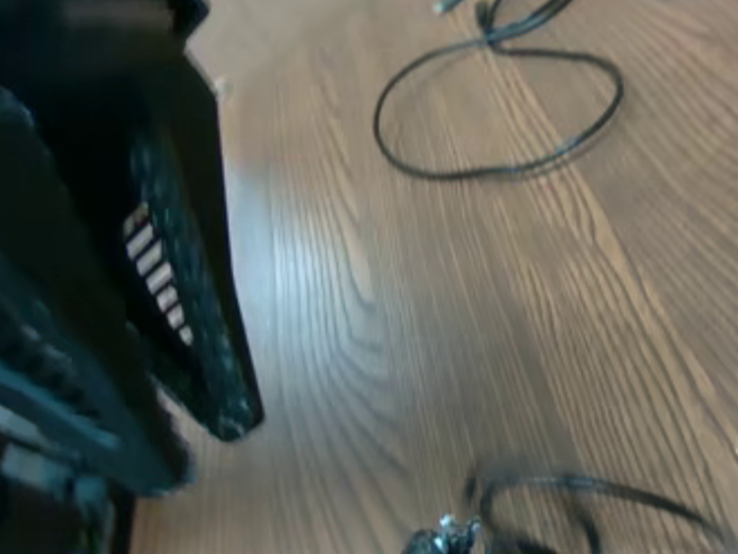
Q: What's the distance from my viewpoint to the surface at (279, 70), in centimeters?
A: It's 83.0 cm away.
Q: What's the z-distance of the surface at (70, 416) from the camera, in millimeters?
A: Maybe 152 mm.
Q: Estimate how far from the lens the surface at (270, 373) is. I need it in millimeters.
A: It's about 515 mm away.
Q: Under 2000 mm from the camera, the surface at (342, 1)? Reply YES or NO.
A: YES
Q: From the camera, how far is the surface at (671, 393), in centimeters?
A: About 33.1 cm from the camera.
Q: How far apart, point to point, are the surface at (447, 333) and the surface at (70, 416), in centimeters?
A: About 30.8 cm.
